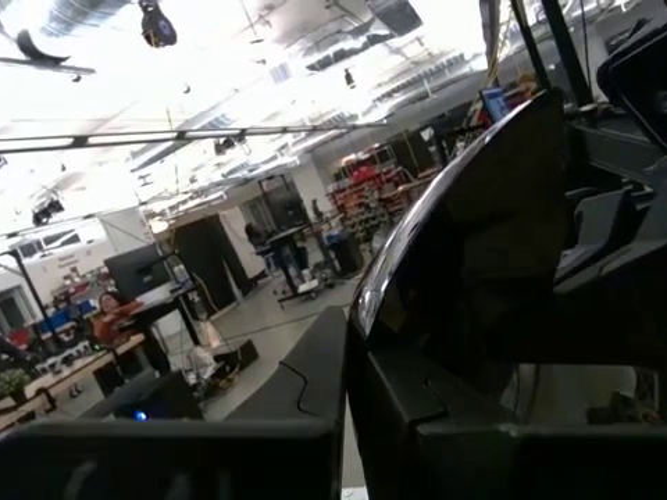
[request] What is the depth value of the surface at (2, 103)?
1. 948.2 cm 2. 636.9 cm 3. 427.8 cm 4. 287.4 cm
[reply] 4
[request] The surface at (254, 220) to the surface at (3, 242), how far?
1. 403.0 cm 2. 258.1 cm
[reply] 2
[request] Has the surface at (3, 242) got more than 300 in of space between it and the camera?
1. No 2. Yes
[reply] 1
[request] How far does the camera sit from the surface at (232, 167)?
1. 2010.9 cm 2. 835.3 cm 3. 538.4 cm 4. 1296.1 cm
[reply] 3
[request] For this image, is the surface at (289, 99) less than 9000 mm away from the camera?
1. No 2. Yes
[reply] 2
